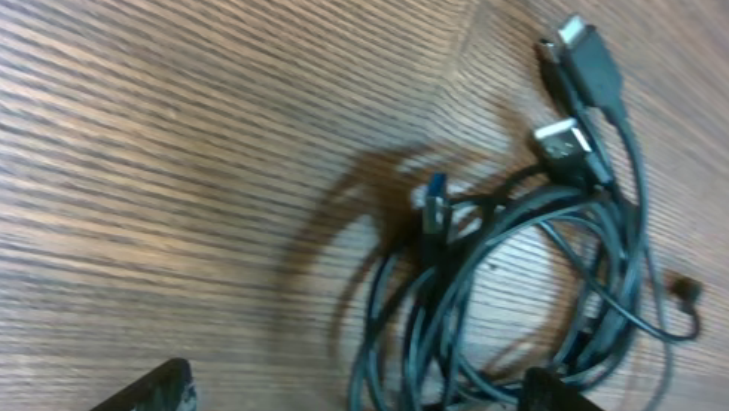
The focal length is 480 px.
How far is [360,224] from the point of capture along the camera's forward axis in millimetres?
139

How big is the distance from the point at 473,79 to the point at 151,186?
0.308 feet

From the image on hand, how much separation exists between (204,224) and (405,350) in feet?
0.233

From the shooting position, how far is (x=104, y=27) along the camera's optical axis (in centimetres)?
9.7

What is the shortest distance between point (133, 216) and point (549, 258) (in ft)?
0.479

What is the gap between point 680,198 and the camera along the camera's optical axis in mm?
218

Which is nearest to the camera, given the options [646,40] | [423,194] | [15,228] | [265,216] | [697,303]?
[15,228]

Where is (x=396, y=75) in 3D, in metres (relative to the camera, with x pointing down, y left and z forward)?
(-0.035, -0.009, 0.132)

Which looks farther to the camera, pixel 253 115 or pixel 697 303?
pixel 697 303

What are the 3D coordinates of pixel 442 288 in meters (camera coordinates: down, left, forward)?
(0.024, -0.023, 0.140)

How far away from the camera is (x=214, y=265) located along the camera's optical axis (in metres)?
0.122

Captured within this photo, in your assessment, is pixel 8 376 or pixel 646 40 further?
pixel 646 40

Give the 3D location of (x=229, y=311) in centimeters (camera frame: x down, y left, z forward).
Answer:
(2.8, 3.6, 12.8)

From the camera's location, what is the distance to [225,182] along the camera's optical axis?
0.118 metres

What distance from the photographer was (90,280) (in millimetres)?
109

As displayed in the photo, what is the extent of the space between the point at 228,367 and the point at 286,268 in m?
0.032

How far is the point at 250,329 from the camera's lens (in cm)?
13.2

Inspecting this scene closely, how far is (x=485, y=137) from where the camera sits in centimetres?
15.3

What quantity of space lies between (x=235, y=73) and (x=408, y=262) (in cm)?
7.6

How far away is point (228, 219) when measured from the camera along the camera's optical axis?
0.121 m

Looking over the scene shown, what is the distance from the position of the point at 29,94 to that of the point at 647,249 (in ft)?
0.755

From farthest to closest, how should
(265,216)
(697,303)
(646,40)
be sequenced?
(697,303)
(646,40)
(265,216)
